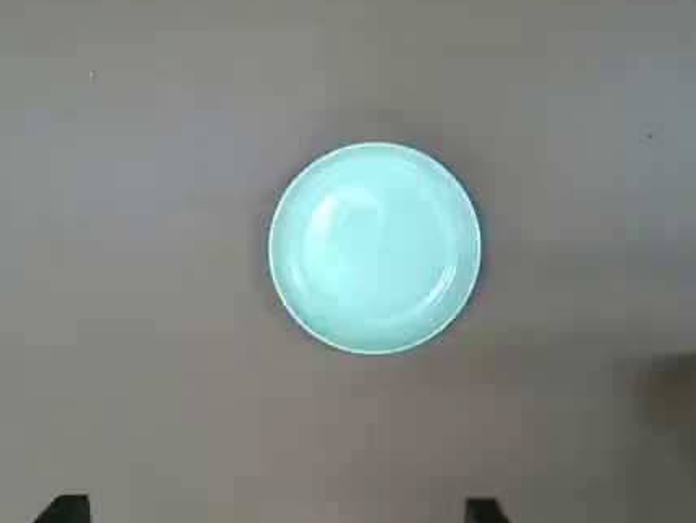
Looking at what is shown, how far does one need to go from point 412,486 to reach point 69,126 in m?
0.500

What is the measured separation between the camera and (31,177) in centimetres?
62.3

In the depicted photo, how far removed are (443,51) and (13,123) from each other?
425 mm

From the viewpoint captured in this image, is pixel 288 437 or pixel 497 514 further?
pixel 288 437

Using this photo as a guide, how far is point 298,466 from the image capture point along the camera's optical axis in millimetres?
643

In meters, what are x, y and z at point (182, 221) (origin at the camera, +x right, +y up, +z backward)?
(-0.165, 0.039, -0.625)

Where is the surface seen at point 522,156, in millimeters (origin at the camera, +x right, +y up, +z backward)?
(164, 99, -617)

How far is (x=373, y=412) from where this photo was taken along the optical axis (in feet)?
2.093

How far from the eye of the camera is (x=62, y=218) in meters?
0.626

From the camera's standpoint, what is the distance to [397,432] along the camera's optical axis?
640 mm

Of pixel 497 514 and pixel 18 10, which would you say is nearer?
pixel 497 514

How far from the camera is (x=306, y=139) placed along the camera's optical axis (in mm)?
618

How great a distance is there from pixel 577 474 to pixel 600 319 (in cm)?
16.0

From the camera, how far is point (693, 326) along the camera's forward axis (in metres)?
0.628

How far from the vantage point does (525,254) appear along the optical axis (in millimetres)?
624

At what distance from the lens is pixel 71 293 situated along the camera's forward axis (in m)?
0.632

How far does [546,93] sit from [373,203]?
190mm

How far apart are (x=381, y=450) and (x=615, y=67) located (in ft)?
1.409

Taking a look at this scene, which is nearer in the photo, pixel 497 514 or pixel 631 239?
pixel 497 514

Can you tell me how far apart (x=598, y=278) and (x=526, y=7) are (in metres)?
0.263

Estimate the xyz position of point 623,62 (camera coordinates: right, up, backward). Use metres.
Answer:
(0.254, 0.183, -0.609)
